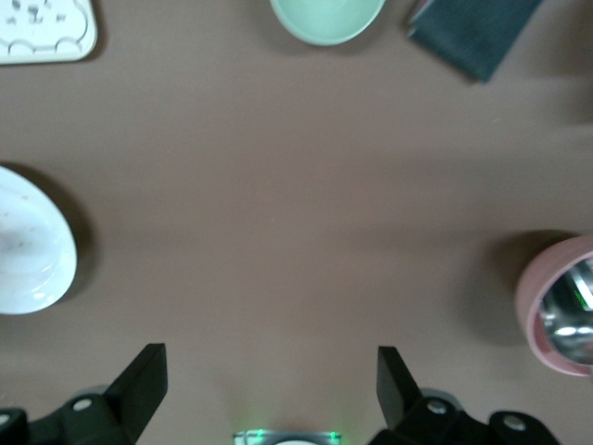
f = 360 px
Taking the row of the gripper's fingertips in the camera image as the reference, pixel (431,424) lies below it.
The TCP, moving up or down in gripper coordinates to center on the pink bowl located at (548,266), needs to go 3 cm down.
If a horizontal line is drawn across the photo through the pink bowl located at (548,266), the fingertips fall below it.
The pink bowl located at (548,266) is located 44 cm from the end effector's fingertips.
